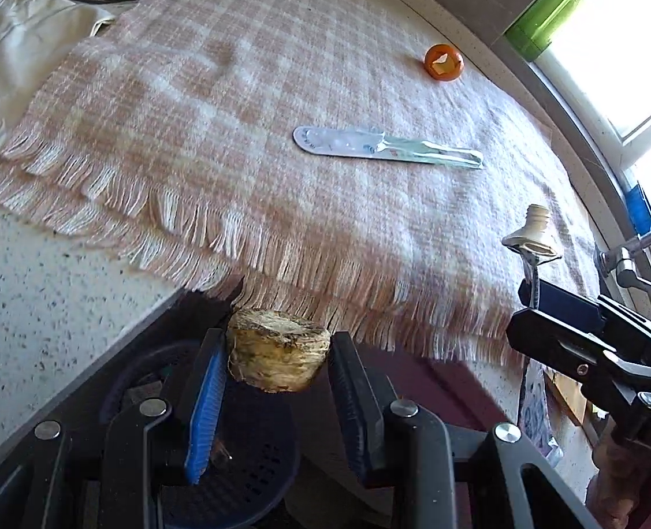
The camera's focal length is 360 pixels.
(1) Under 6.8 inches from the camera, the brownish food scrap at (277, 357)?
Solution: Yep
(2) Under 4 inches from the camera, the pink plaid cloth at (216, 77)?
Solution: Nope
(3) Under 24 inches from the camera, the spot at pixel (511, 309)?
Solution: Yep
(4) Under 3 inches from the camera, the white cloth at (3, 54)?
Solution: Nope
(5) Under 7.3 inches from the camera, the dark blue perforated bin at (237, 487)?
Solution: Nope
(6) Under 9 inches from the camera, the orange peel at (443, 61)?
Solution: Nope
